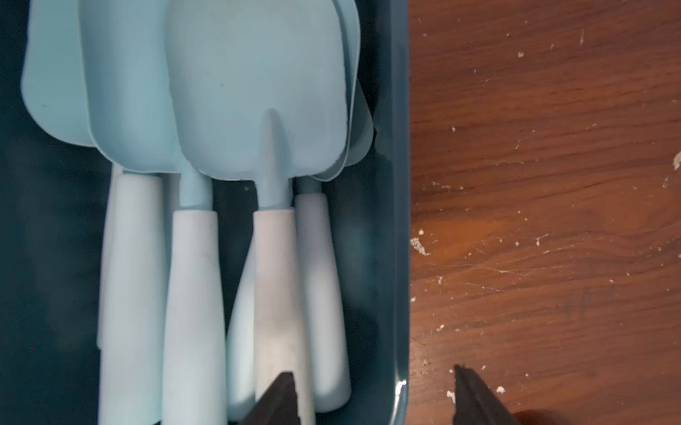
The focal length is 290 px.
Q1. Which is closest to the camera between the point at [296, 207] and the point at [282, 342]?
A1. point at [282, 342]

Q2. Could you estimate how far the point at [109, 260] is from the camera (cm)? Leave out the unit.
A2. 14

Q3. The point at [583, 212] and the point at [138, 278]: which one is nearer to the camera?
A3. point at [138, 278]

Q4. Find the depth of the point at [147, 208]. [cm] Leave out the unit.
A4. 14

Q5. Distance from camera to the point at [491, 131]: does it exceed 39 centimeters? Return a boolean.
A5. false

